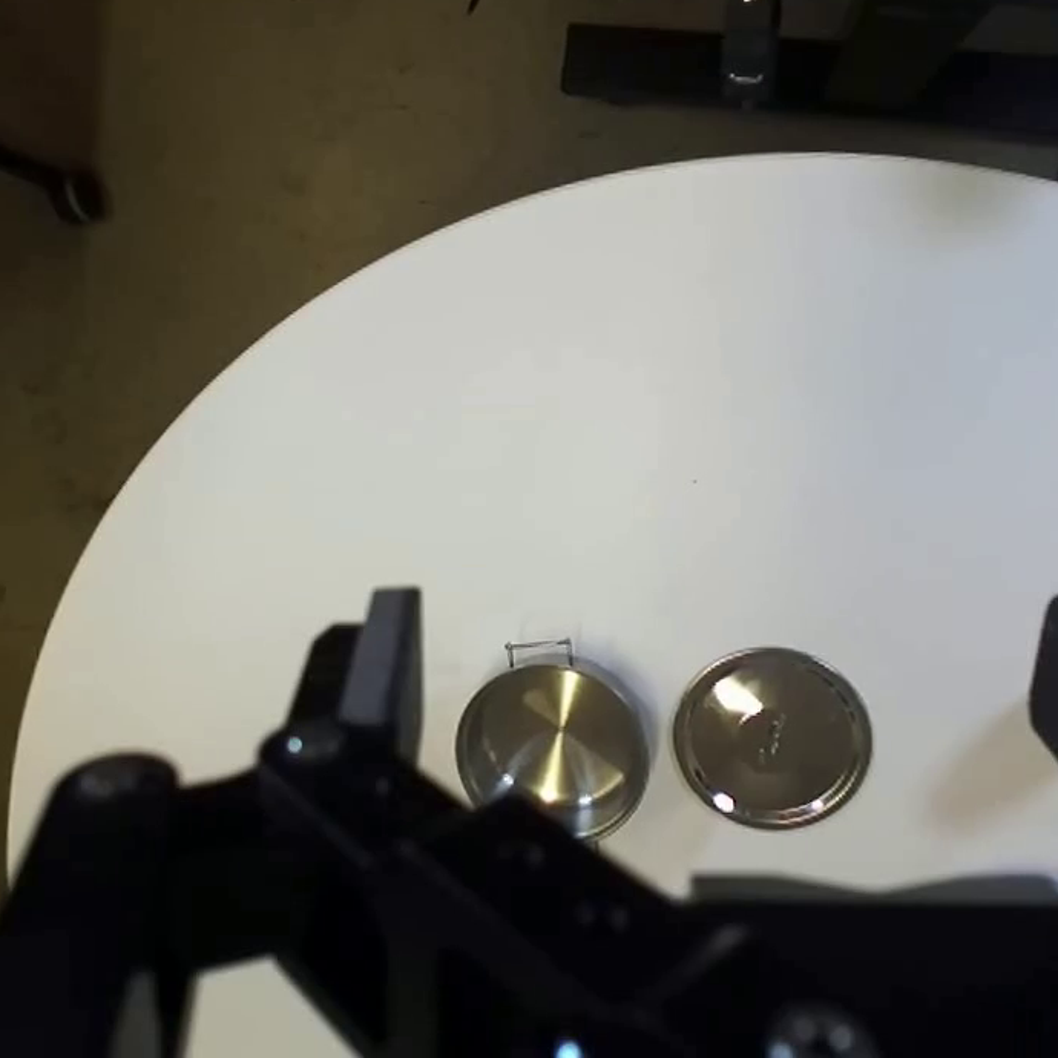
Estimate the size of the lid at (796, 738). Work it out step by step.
Physical span ≈ 10.0 cm
Opposite edges: (673, 738), (870, 738)
Span in the image = 870 - 673 = 197 px
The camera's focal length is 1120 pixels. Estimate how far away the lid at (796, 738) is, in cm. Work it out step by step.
Distance = focal length * physical span / span in the image = 1120 * 10.0 / 197 = 56.9 cm
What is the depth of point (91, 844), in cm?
9.9
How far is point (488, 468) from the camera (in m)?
0.600
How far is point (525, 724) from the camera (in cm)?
60.7
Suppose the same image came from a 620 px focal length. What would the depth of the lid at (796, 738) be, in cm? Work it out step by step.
Distance = focal length * physical span / span in the image = 620 * 10.0 / 197 = 31.5 cm
